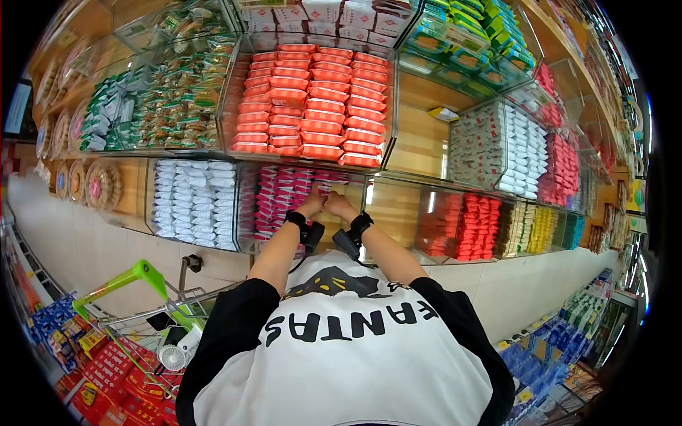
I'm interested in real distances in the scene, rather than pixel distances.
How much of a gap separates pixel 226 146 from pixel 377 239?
1.099ft

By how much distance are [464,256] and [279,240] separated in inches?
24.04

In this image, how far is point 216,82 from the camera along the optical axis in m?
0.306

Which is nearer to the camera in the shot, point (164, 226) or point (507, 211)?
point (164, 226)

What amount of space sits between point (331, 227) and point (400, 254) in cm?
40.3

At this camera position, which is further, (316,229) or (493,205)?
(493,205)

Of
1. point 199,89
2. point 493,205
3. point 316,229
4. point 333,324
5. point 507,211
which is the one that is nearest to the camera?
point 333,324

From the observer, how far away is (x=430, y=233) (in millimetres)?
689

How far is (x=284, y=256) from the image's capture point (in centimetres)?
37.8

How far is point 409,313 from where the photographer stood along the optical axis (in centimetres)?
20.8

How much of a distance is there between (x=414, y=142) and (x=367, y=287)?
45.8 centimetres

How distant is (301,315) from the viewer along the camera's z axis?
21.3cm

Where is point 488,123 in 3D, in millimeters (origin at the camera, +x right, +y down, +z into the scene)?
(407, -203, 423)

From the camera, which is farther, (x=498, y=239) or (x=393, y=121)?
(x=498, y=239)

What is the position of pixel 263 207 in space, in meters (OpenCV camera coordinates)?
(-0.205, 0.014, 0.649)

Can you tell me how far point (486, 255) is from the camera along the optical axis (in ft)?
2.089

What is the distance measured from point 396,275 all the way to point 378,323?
16.9 cm

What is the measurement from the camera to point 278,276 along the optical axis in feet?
1.111

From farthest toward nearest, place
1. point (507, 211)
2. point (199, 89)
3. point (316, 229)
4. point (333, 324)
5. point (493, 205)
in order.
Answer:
point (507, 211) → point (493, 205) → point (316, 229) → point (199, 89) → point (333, 324)

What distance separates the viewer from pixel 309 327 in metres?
0.197

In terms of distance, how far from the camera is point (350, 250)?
1.465 ft

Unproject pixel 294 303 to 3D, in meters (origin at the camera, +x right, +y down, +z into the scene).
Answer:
(-0.043, 0.121, 0.240)

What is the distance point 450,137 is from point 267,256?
2.048 feet
